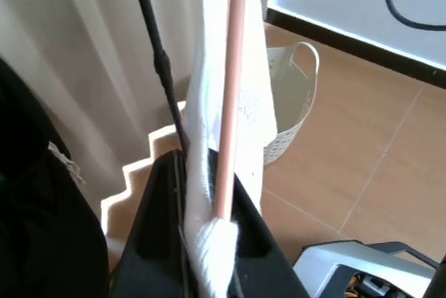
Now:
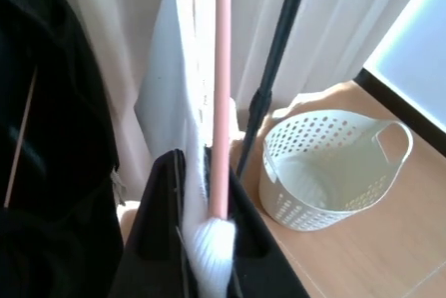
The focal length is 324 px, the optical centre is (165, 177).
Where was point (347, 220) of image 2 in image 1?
[296, 138]
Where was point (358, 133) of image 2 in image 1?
[277, 64]
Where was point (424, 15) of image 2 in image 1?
out of view
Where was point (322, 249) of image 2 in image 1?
[286, 173]
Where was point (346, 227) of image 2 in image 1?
[300, 147]
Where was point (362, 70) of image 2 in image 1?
[268, 10]
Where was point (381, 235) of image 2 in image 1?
[331, 143]
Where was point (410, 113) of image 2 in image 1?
[320, 31]
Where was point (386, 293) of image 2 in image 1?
[350, 189]
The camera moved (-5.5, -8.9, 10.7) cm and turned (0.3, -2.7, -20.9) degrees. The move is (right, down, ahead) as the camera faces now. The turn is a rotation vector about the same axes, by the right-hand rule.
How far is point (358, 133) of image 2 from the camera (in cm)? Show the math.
Same point in image 1: (277, 64)
Lens distortion: small
With the camera's turn undone = (277, 64) rotated by (-0.3, 2.7, 20.9) degrees = (327, 115)
Shift in x = 327 - 358 = -31 px
Pixels from centre = 327 - 165 = 162 px
Depth = (focal length · move right - pixels from centre · move ahead) / shift = (324 · (-5.5) - 162 · 10.7) / (-31) = (-1782 - 1733.4) / (-31) = -3515.4 / (-31) = 113.4 cm
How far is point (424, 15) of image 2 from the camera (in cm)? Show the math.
Same point in image 1: out of view, so can't triangulate
Estimated depth ≈ 115.4 cm
